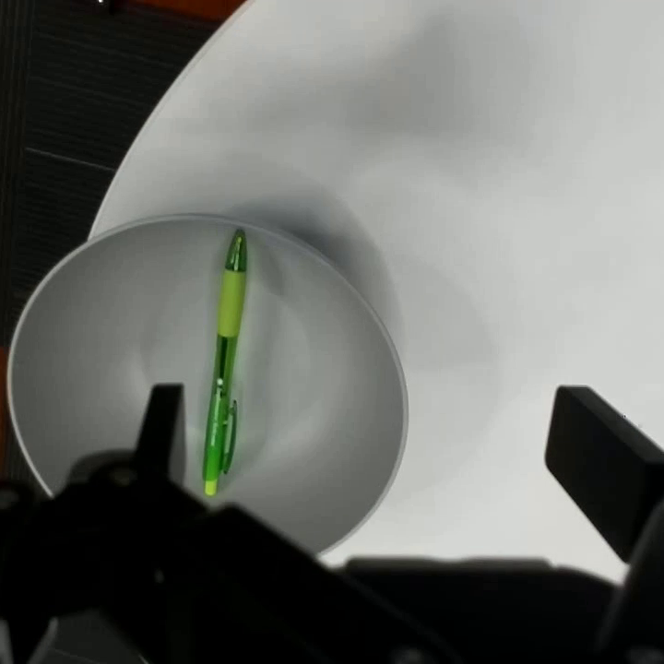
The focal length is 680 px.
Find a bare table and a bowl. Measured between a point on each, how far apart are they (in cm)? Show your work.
Bare table: pixel (564, 230), depth: about 30.2 cm
Bowl: pixel (344, 415), depth: about 33.0 cm
Gap in the image plane: about 12.8 cm
Depth gap = 33.0 - 30.2 = 2.8 cm
Total distance = sqrt(gap in the image plane^2 + depth gap^2) = sqrt(12.8^2 + 2.8^2) = 13.1 cm
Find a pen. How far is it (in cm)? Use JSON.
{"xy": [231, 303], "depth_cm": 31.5}
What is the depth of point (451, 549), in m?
0.372
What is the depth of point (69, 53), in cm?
102.1
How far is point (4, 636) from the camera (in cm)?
8.3
